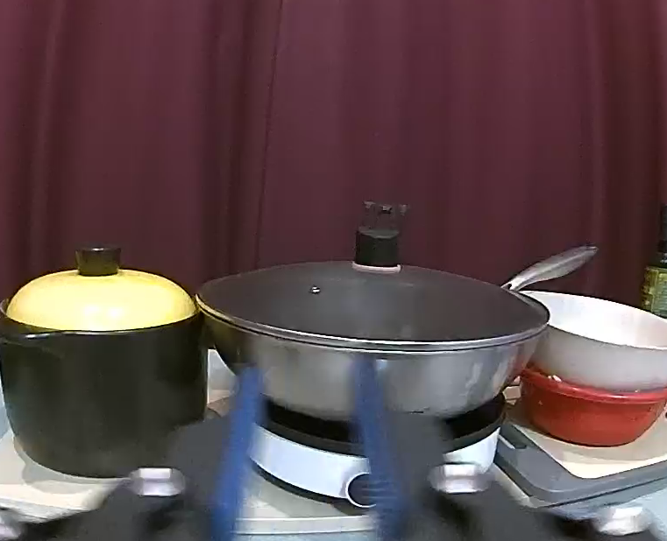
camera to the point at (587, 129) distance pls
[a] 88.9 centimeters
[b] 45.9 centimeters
a

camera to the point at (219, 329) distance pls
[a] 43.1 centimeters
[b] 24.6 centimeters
a

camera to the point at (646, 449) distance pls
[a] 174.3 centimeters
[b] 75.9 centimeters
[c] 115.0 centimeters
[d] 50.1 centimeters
d

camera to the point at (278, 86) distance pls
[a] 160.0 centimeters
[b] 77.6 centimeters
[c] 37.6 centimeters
b

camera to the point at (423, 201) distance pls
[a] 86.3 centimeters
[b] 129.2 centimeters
a

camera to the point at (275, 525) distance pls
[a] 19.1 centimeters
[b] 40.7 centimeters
b

